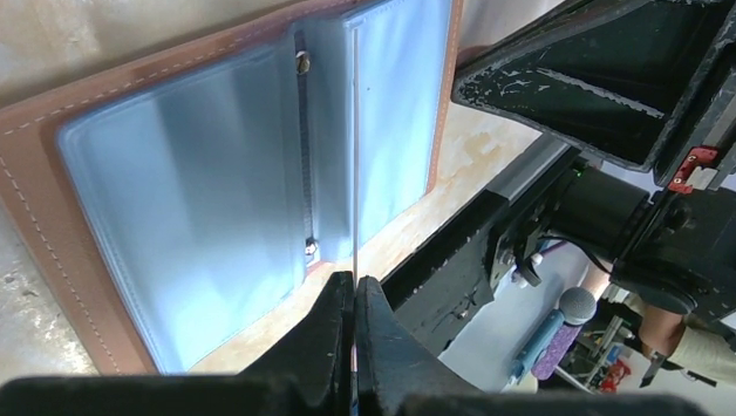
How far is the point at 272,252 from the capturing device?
0.543 ft

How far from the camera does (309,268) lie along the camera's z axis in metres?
0.192

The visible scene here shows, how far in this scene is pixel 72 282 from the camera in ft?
0.391

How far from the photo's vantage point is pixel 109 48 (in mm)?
104

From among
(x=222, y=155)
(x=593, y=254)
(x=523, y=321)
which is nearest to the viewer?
(x=222, y=155)

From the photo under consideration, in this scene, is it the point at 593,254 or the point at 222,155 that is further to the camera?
the point at 593,254

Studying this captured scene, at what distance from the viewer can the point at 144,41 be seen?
10.9cm

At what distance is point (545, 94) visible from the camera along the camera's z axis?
197 mm

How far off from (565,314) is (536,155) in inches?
17.29

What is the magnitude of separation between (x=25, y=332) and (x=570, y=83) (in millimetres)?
190

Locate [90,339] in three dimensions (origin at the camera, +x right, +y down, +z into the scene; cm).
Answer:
(-7.5, 3.5, 13.2)

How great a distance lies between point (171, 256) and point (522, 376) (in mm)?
704

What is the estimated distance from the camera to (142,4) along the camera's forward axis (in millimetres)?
105

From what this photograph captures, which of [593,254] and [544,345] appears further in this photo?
[544,345]

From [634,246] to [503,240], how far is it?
9.4 cm

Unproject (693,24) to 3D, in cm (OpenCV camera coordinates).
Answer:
(10.2, -5.8, 16.2)

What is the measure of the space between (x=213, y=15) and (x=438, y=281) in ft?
0.796

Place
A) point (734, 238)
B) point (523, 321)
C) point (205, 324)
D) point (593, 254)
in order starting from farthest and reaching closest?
1. point (523, 321)
2. point (593, 254)
3. point (734, 238)
4. point (205, 324)

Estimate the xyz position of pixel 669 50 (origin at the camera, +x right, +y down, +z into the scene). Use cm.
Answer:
(10.0, -5.2, 17.1)

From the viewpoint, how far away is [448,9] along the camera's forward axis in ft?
0.583

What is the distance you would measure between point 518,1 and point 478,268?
19.9cm

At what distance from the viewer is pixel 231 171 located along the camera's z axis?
0.137 m

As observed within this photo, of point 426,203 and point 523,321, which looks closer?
point 426,203
